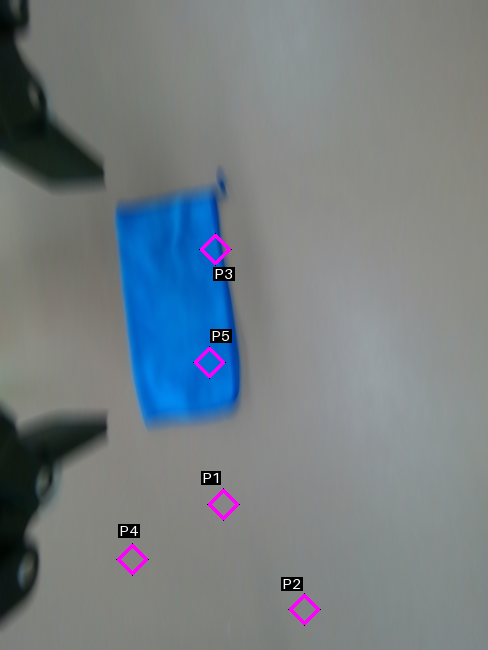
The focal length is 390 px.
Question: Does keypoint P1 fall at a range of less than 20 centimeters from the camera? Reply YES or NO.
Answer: NO.

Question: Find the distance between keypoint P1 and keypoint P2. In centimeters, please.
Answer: The distance is about 16.4 centimeters.

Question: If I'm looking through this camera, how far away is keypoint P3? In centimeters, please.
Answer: I'd say 51.3 centimeters.

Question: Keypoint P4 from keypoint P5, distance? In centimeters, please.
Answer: Straight line: 29.8 centimeters.

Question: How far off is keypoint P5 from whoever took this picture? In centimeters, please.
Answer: Roughly 51.3 centimeters from the viewpoint.

